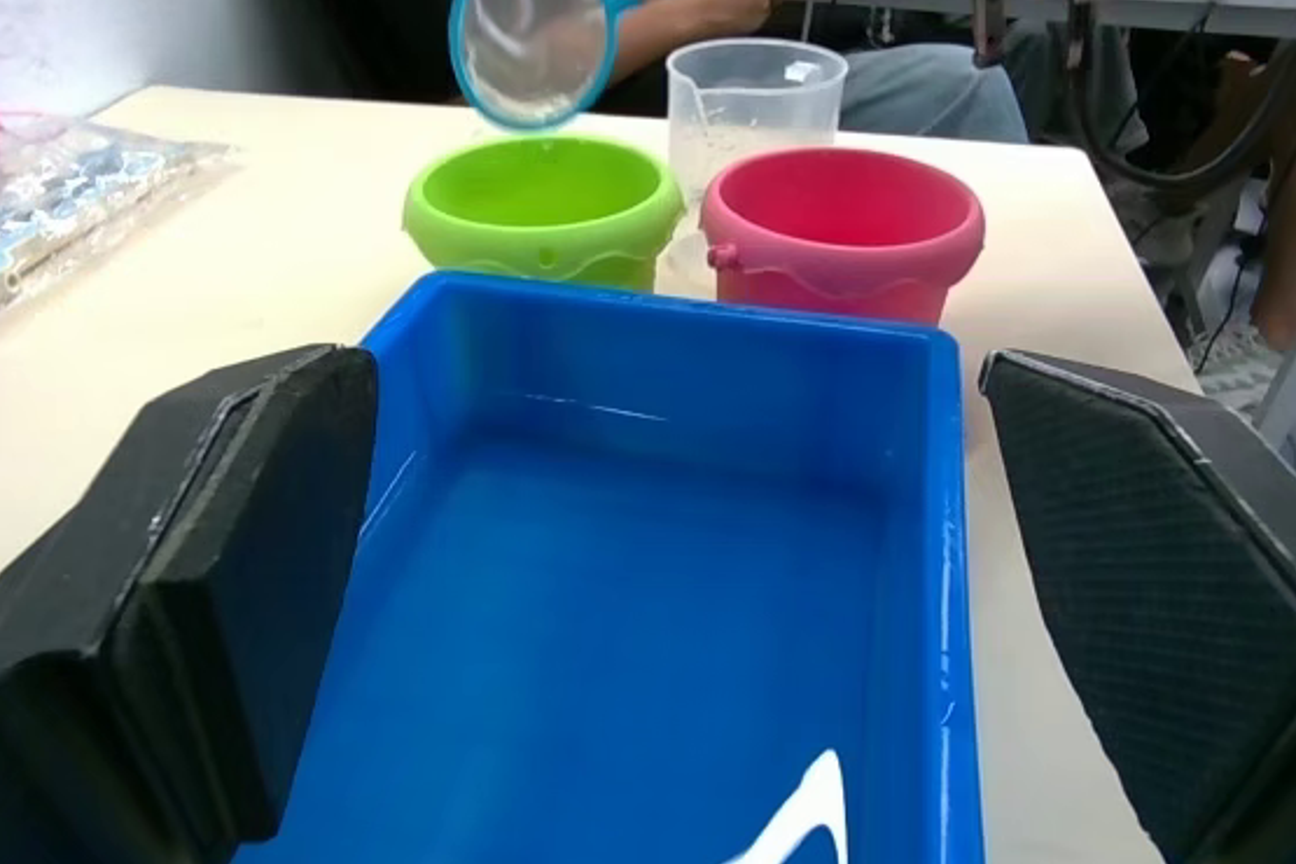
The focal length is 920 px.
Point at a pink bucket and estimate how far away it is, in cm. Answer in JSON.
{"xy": [802, 208], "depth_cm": 40.1}
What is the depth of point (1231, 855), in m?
0.065
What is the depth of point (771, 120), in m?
0.461
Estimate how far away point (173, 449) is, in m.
0.067
